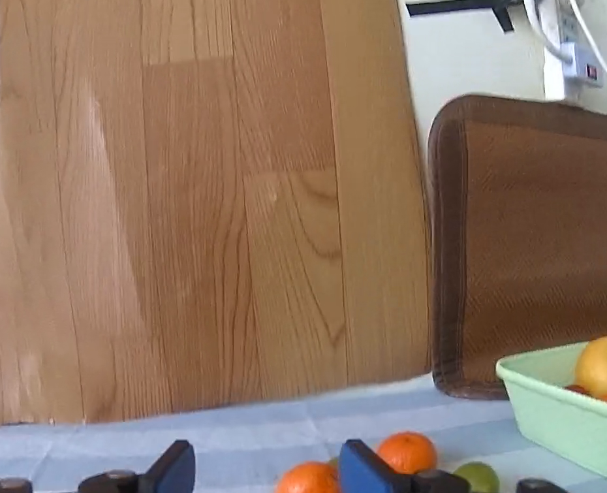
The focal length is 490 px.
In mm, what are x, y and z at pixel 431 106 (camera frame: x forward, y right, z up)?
(493, 135, 152)

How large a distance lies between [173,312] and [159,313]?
0.52 inches

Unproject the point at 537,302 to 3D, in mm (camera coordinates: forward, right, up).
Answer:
(503, 265, -53)

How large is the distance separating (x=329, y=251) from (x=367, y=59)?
203 millimetres

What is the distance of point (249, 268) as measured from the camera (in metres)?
0.462

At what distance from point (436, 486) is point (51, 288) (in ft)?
1.425

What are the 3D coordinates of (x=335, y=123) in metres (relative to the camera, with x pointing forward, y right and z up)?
(0.470, 0.032, 0.122)

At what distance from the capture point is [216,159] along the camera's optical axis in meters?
0.454

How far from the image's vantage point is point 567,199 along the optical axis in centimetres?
50.2

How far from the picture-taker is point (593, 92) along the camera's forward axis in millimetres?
535

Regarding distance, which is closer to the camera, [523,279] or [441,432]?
[441,432]

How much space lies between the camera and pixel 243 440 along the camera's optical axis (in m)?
0.356

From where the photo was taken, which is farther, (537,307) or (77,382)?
(537,307)

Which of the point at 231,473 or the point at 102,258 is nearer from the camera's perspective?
the point at 231,473

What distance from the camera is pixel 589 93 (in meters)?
0.532

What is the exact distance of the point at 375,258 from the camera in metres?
0.481

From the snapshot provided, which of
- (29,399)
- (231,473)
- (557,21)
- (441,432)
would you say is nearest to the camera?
(231,473)

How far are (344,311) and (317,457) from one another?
0.183 metres

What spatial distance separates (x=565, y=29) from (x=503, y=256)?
0.293m

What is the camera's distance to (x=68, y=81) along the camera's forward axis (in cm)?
42.5

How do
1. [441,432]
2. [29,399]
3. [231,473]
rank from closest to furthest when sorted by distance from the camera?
[231,473]
[441,432]
[29,399]

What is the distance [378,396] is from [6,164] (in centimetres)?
43.8

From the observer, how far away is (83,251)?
433mm
